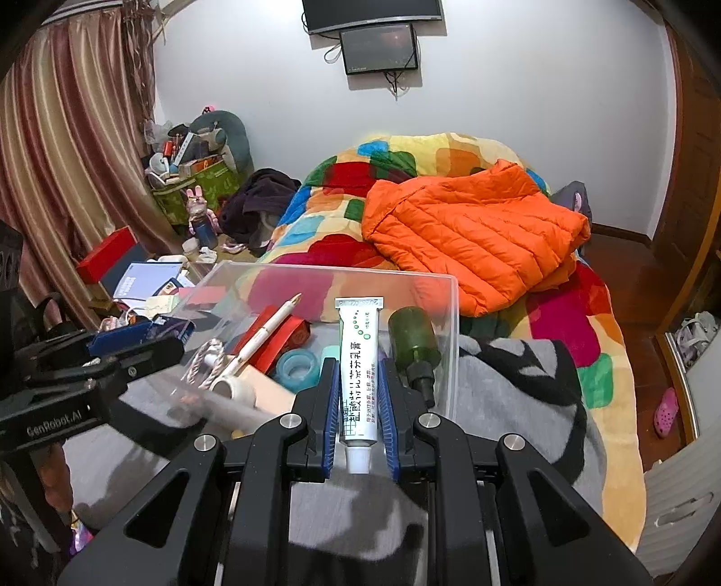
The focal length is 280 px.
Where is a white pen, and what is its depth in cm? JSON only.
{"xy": [266, 334], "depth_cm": 25.9}
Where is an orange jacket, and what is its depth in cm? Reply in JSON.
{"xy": [473, 230], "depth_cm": 44.7}
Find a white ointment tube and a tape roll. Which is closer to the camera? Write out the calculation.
White ointment tube: pixel (358, 361), depth ≈ 12.0 cm
Tape roll: pixel (295, 368), depth ≈ 24.5 cm
Compare the depths: 12.0 < 24.5
Answer: white ointment tube
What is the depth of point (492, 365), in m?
0.22
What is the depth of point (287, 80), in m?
1.28
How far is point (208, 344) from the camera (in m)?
0.26
